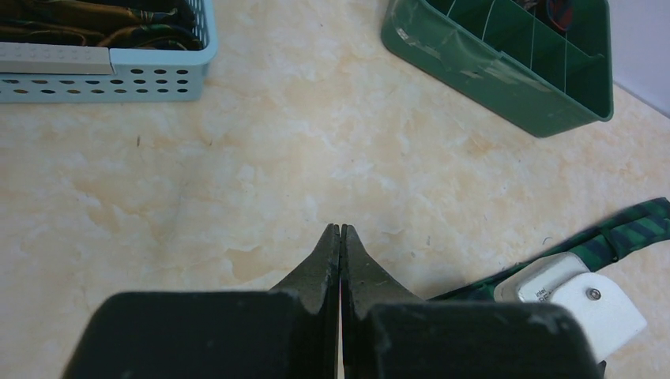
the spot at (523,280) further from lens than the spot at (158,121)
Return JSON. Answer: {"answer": false}
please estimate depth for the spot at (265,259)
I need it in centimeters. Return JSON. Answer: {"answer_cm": 29.4}
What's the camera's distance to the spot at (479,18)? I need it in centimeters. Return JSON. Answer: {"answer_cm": 43.3}
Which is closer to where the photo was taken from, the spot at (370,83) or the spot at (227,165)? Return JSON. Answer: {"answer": "spot at (227,165)"}
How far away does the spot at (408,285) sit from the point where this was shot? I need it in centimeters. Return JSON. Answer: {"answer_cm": 34.3}
